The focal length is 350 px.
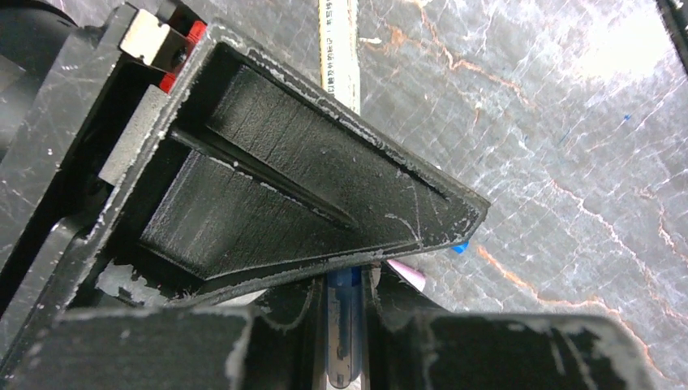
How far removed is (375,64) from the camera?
271mm

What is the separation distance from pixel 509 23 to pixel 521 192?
0.401 feet

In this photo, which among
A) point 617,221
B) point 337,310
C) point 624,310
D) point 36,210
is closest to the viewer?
point 36,210

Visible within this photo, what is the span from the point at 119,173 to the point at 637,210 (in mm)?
310

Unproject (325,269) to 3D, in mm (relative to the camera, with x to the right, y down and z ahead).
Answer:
(-6, 19, 92)

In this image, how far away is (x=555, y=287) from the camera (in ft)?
0.972

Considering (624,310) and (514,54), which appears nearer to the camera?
(514,54)

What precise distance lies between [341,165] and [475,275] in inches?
10.66

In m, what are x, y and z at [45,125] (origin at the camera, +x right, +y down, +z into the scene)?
(-0.061, -0.014, 0.070)

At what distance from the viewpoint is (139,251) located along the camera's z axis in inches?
3.37

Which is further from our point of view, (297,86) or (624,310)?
(624,310)

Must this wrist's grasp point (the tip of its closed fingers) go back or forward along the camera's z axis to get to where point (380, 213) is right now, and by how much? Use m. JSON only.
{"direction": "back", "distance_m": 0.056}

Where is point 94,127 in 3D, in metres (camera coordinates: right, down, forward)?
(-0.054, -0.014, 0.074)

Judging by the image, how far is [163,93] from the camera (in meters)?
0.076

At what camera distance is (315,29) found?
276mm

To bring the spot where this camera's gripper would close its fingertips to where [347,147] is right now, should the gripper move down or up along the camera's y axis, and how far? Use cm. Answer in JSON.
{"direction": "up", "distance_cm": 3.1}

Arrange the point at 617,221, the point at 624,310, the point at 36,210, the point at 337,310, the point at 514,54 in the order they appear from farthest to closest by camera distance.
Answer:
the point at 624,310, the point at 617,221, the point at 514,54, the point at 337,310, the point at 36,210

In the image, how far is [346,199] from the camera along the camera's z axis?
92 mm

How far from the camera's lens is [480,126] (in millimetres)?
263

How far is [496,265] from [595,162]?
4.47 inches

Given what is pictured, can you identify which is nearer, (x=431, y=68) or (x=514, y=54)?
(x=514, y=54)

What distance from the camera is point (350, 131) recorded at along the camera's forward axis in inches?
3.30

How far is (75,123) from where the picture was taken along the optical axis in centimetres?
7.0

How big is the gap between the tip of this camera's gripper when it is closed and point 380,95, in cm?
16.6

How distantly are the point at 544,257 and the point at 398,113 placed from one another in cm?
17.0

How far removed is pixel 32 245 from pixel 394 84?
9.53 inches

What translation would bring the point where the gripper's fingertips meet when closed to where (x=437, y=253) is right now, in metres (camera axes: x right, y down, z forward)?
(0.083, 0.035, 0.174)
